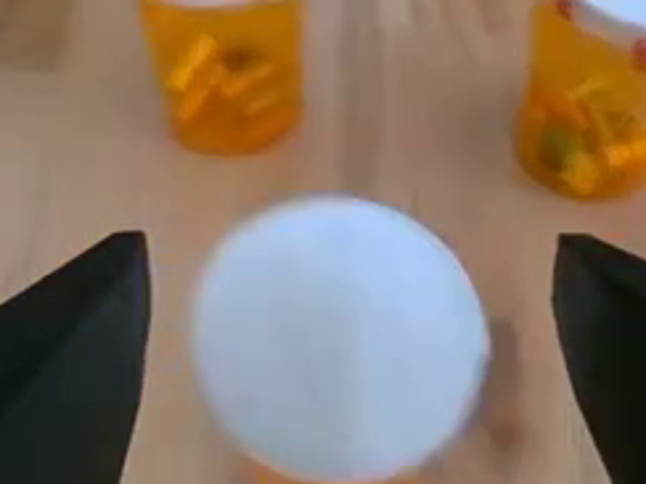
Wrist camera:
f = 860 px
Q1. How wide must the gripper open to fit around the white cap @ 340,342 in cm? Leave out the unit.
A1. 4.5

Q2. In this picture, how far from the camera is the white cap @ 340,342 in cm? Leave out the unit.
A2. 12.9

